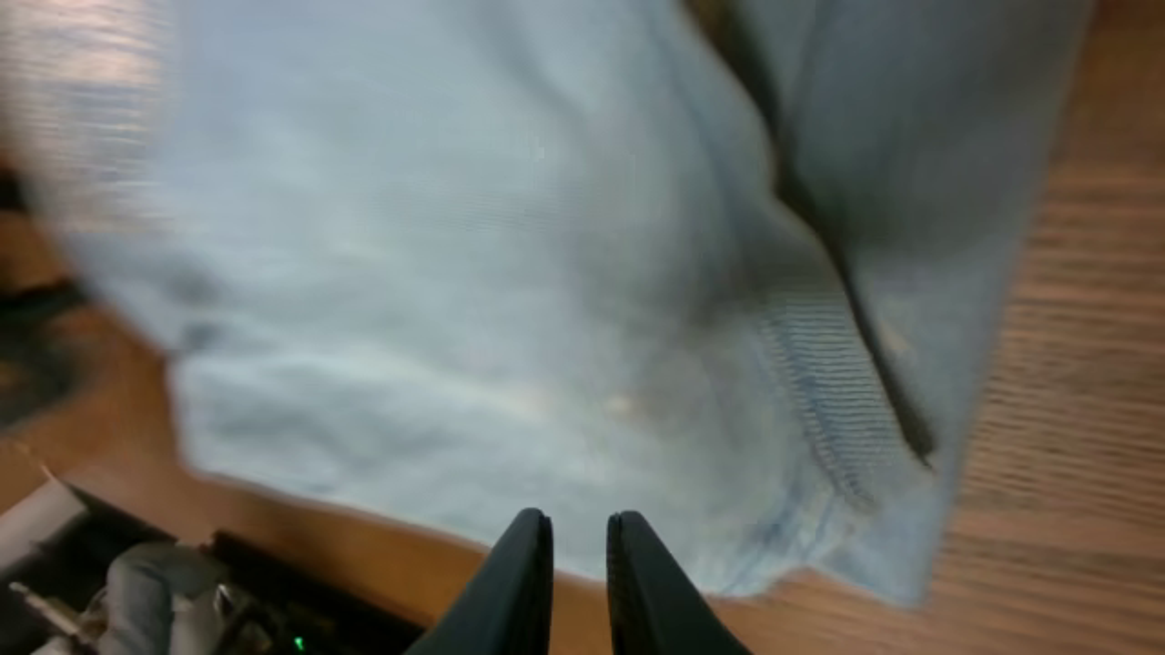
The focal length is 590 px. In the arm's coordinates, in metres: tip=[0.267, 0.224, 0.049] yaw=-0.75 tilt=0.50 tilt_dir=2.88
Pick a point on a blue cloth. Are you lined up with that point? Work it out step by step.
Blue cloth: pixel (470, 273)
Where the gripper would land: (695, 323)
Gap right in the picture ~ -0.066 m
Gap up in the picture ~ -0.005 m, ignoring height (the point only appears above the landing spot because of the viewpoint)
Picture right, in the arm's axes = (cos(yaw), sin(yaw)) = (cos(-0.75), sin(-0.75)) = (0.732, -0.682)
Picture up, in the arm's axes = (-sin(yaw), cos(yaw)) = (0.682, 0.732)
Move = gap right * picture right + gap up * picture up = -0.066 * (0.732, -0.682) + (-0.005) * (0.682, 0.732) = (-0.052, 0.041) m
New position = tip + move = (0.267, 0.224) + (-0.052, 0.041) = (0.215, 0.265) m
Length of the move = sqrt((-0.052)**2 + 0.041**2) = 0.066 m
Lined up (within 0.02 m)? 0.066 >= 0.02, so no
